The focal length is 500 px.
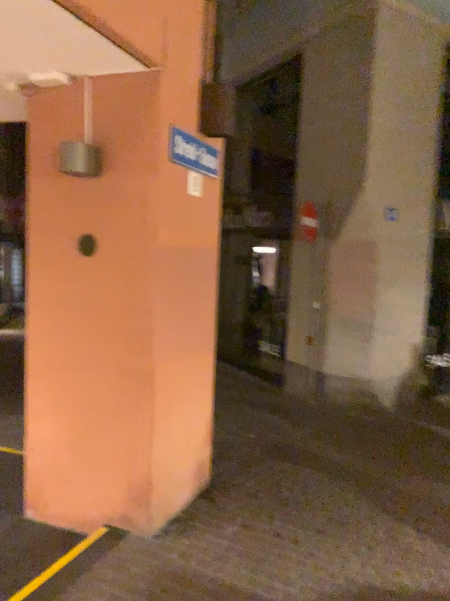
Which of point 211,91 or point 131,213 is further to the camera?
point 211,91

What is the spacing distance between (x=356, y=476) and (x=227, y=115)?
3.11 metres

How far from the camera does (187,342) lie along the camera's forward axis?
3.31 meters

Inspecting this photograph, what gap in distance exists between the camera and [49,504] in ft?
10.9

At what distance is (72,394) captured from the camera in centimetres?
322

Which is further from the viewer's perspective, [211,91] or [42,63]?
[211,91]

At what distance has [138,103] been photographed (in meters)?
2.92

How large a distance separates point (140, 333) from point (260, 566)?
1494mm

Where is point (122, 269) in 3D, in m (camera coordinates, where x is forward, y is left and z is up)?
(3.03, 0.62, 0.14)

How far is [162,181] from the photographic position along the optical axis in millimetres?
2916

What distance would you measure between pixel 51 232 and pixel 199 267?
975 millimetres

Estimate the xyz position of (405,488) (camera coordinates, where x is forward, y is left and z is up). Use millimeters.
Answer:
(4164, -1504, -1609)

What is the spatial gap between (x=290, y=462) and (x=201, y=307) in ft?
6.16

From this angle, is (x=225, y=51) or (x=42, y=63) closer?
(x=42, y=63)

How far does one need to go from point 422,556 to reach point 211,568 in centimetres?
138

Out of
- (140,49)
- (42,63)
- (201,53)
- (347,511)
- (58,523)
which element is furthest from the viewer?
(347,511)

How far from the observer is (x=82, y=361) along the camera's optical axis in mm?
3176

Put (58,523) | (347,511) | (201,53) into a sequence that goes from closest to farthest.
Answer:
(201,53)
(58,523)
(347,511)

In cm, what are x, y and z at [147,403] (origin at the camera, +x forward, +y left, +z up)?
(301, 46, -66)

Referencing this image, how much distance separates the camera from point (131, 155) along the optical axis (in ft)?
9.68

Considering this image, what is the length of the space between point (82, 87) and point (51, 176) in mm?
585

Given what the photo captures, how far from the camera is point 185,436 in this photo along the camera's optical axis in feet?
11.1

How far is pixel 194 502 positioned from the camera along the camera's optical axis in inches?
140
